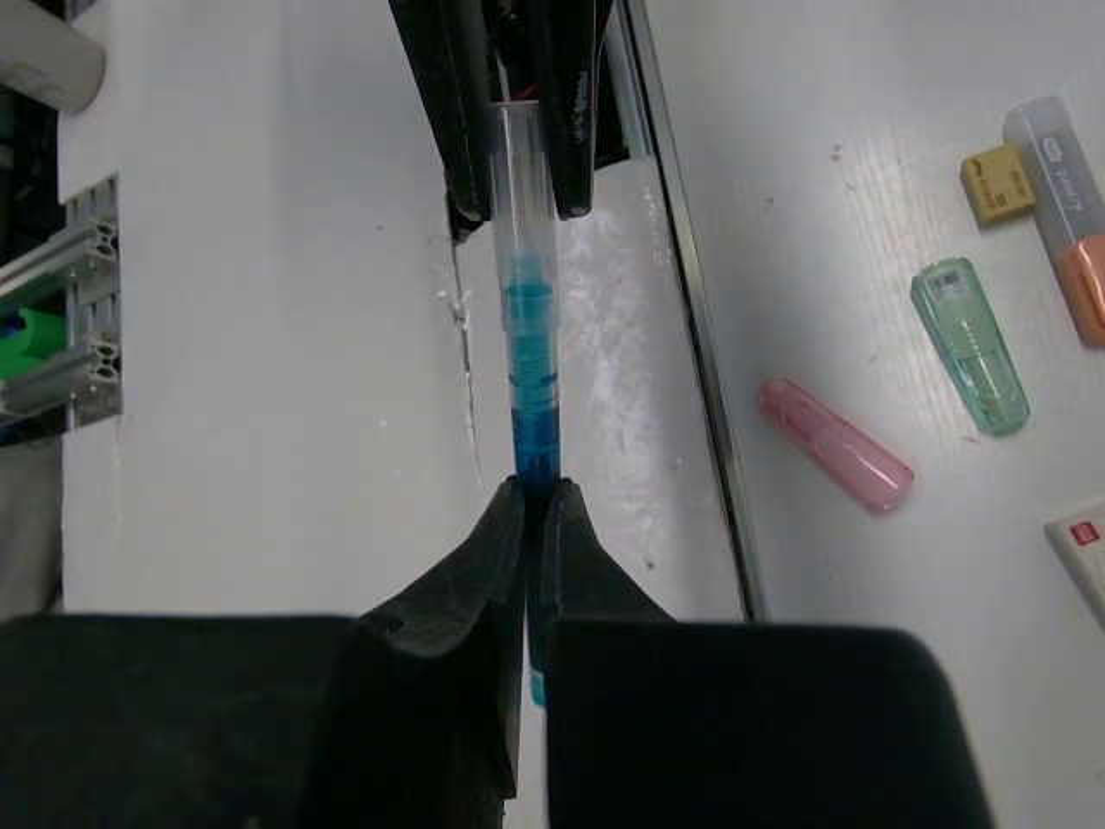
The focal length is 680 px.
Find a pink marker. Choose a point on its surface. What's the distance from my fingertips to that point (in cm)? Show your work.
Where the fingertips would meet: pixel (540, 497), depth ≈ 14.9 cm
Pink marker: pixel (876, 479), depth ≈ 32.0 cm
Forward = object depth - fingertip depth = 32.0 - 14.9 = 17.1 cm
Right of the fingertips ≈ 15.2 cm
Down from the fingertips ≈ 1.4 cm
Straight-line distance = sqrt(forward^2 + right^2 + down^2) = sqrt(17.1^2 + 15.2^2 + 1.4^2) = 22.9 cm
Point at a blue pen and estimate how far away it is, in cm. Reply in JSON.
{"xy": [524, 223], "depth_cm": 11.8}
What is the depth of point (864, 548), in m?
0.330
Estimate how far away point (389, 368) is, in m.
0.476
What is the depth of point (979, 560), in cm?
30.8
